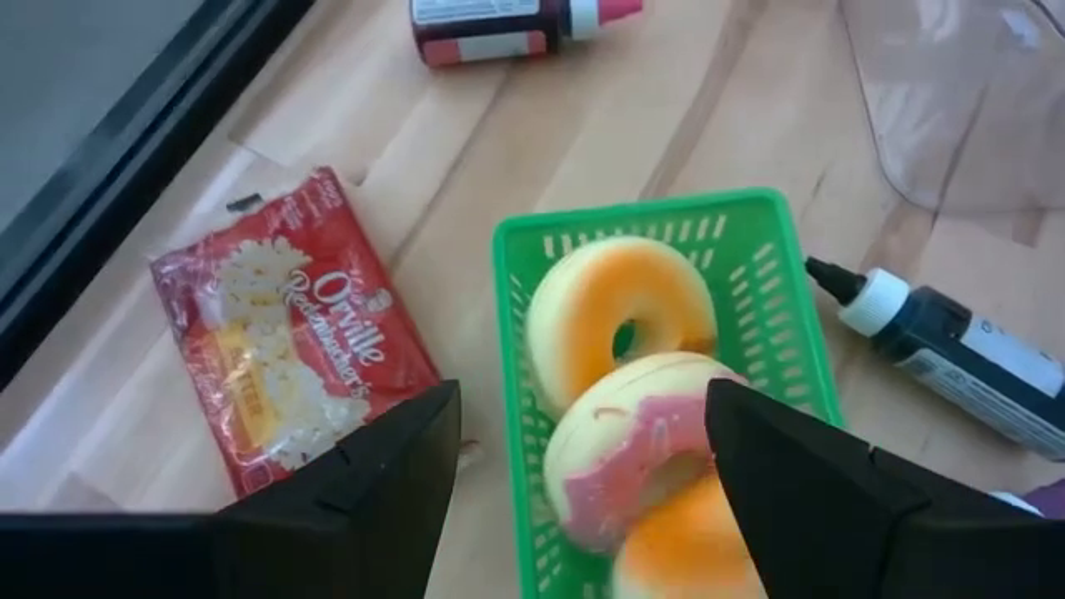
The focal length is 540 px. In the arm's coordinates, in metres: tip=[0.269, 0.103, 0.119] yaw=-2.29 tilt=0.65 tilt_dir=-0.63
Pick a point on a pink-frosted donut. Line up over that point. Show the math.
Pink-frosted donut: at (641, 458)
Spot straight below the gripper: (585, 423)
Error right in the picture: about 0.017 m
Error up in the picture: about -0.010 m
Picture right, in the arm's axes = (cos(yaw), sin(yaw)) = (cos(-2.29), sin(-2.29)) = (-0.659, -0.752)
Picture up, in the arm's axes = (-sin(yaw), cos(yaw)) = (0.752, -0.659)
Move = error right * picture right + error up * picture up = 0.017 * (-0.659, -0.752) + (-0.010) * (0.752, -0.659) = (-0.019, -0.006) m
Target = tip + move = (0.269, 0.103) + (-0.019, -0.006) = (0.250, 0.097) m
Length of the move = sqrt((-0.019)^2 + (-0.006)^2) = 0.01992 m
Lined up to begin with (within 0.02 m)? 0.01992 < 0.02, so yes
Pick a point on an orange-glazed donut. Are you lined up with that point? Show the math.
Orange-glazed donut: at (619, 325)
Spot straight below the gripper: (585, 423)
Error right in the picture: about 0.014 m
Error up in the picture: about 0.036 m
Picture right, in the arm's axes = (cos(yaw), sin(yaw)) = (cos(-2.29), sin(-2.29)) = (-0.659, -0.752)
Picture up, in the arm's axes = (-sin(yaw), cos(yaw)) = (0.752, -0.659)
Move = error right * picture right + error up * picture up = 0.014 * (-0.659, -0.752) + 0.036 * (0.752, -0.659) = (0.018, -0.034) m
Target = tip + move = (0.269, 0.103) + (0.018, -0.034) = (0.287, 0.069) m
Length of the move = sqrt(0.018^2 + (-0.034)^2) = 0.038 m
Lined up (within 0.02 m)? 0.038 >= 0.02, so no
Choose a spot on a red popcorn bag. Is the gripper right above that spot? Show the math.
Red popcorn bag: at (275, 356)
Spot straight below the gripper: (585, 423)
Error right in the picture: about -0.135 m
Error up in the picture: about 0.034 m
Picture right, in the arm's axes = (cos(yaw), sin(yaw)) = (cos(-2.29), sin(-2.29)) = (-0.659, -0.752)
Picture up, in the arm's axes = (-sin(yaw), cos(yaw)) = (0.752, -0.659)
Move = error right * picture right + error up * picture up = -0.135 * (-0.659, -0.752) + 0.034 * (0.752, -0.659) = (0.115, 0.079) m
Target = tip + move = (0.269, 0.103) + (0.115, 0.079) = (0.384, 0.182) m
Length of the move = sqrt(0.115^2 + 0.079^2) = 0.140 m
Lined up (within 0.02 m)? 0.140 >= 0.02, so no
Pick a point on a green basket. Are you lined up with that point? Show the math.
Green basket: at (530, 250)
Spot straight below the gripper: (585, 423)
Error right in the picture: about -0.018 m
Error up in the picture: about 0.066 m
Picture right, in the arm's axes = (cos(yaw), sin(yaw)) = (cos(-2.29), sin(-2.29)) = (-0.659, -0.752)
Picture up, in the arm's axes = (-sin(yaw), cos(yaw)) = (0.752, -0.659)
Move = error right * picture right + error up * picture up = -0.018 * (-0.659, -0.752) + 0.066 * (0.752, -0.659) = (0.061, -0.030) m
Target = tip + move = (0.269, 0.103) + (0.061, -0.030) = (0.330, 0.073) m
Length of the move = sqrt(0.061^2 + (-0.030)^2) = 0.068 m
Lined up (within 0.02 m)? 0.068 >= 0.02, so no
